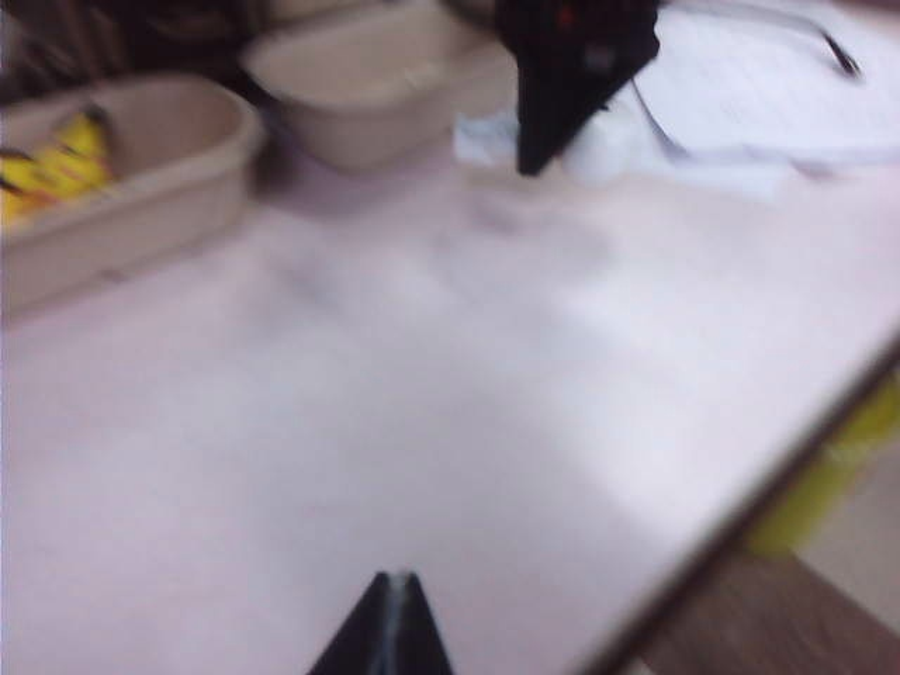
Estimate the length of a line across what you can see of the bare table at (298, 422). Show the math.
True size ~ 29.6 cm
Edges: (13, 422), (812, 422)
Size in the image = 812 - 13 = 799 px
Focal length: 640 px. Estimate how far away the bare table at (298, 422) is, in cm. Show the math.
Distance = focal length * true size / size in the image = 640 * 29.6 / 799 = 23.7 cm
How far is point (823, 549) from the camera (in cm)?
95.6
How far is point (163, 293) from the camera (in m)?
0.29
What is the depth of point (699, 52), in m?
0.49
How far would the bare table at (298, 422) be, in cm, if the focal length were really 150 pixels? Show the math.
Distance = focal length * true size / size in the image = 150 * 29.6 / 799 = 5.6 cm
